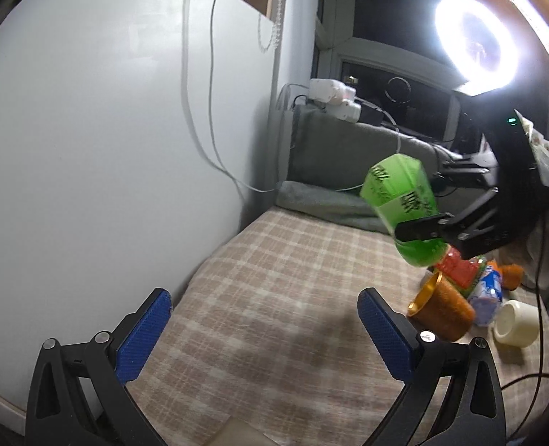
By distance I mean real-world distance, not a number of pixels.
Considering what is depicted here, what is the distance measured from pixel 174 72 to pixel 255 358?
1.002 feet

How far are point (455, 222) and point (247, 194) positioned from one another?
38.7cm

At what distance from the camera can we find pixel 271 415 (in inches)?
5.35

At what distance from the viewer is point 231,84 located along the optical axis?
28.3 centimetres

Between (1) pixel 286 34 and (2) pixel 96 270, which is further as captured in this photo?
(1) pixel 286 34

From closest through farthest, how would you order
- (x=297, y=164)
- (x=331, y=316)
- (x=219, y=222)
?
(x=331, y=316)
(x=219, y=222)
(x=297, y=164)

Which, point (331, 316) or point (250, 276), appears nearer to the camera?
point (331, 316)

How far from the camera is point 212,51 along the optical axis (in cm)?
21.5

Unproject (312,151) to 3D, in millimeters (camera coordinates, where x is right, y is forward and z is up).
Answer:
(80, 443, 149)

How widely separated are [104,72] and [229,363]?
28.3 centimetres

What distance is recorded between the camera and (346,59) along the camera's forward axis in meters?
0.879

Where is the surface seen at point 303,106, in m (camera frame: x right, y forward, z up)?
(0.064, 0.422, 0.247)

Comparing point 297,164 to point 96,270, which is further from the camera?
point 297,164

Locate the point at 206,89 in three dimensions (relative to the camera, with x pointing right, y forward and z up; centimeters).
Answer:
(-8.6, 23.9, 17.1)

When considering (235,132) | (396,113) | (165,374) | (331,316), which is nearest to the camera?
(165,374)

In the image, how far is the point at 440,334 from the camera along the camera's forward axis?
199mm

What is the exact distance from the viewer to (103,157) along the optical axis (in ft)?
0.470

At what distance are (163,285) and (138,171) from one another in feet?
0.523

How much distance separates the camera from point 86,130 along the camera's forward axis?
0.118 meters

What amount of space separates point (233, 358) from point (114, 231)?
0.170 meters

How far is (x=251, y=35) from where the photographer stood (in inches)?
10.79

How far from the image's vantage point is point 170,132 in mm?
213

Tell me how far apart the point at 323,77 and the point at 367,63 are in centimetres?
25.7
